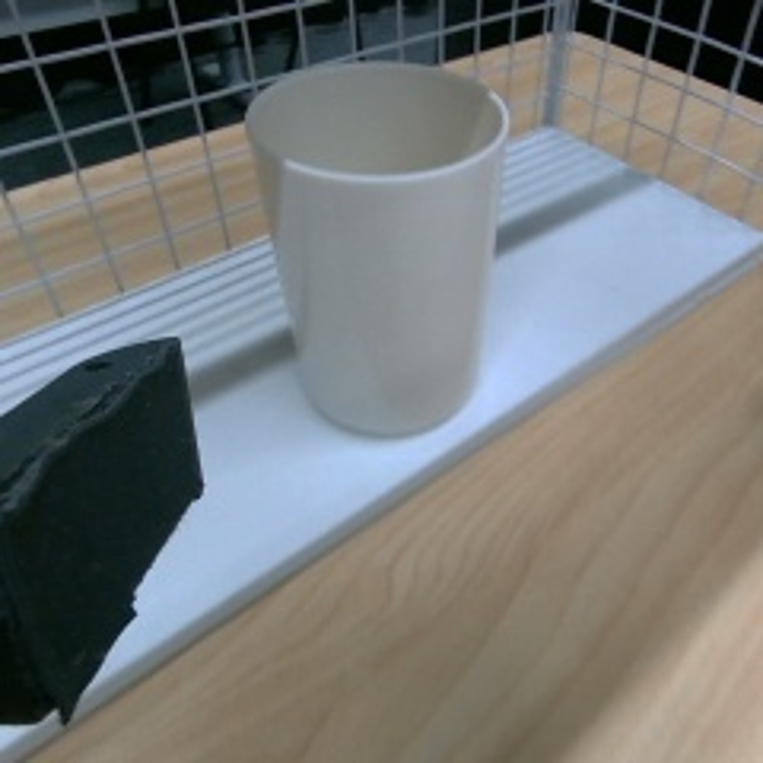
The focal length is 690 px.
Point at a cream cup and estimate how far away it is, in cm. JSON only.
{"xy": [379, 240], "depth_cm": 18.8}
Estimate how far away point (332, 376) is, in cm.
23.2
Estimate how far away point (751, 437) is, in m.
0.28
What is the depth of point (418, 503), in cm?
24.3
